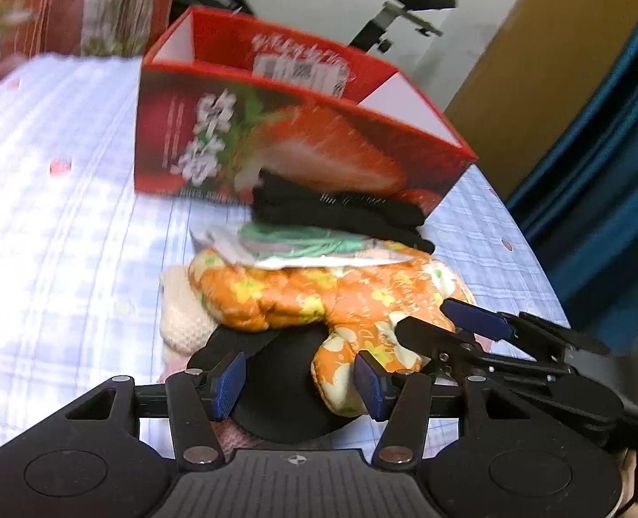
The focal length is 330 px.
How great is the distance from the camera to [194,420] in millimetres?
69

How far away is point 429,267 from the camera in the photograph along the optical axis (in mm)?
250

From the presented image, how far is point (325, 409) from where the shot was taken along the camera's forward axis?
162mm

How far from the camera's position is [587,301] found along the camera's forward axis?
1.722ft

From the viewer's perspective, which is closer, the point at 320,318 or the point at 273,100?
the point at 320,318

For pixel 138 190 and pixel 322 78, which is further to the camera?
pixel 322 78

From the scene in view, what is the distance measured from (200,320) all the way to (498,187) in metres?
0.93

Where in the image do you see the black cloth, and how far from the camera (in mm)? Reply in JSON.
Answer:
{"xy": [283, 377], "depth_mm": 164}

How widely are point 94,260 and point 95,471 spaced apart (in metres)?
0.21

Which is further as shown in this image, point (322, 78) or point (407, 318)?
point (322, 78)

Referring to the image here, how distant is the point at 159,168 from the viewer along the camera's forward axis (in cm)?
24.7

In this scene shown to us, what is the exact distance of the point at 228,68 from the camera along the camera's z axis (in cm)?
37.9

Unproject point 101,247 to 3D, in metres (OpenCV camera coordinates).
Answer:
(-0.168, -0.012, 0.218)

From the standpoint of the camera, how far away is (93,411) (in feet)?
0.23

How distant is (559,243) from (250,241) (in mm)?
763

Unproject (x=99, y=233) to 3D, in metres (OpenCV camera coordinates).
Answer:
(-0.175, -0.023, 0.224)

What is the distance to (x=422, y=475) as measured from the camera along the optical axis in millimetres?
53

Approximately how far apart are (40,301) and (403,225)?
321 millimetres
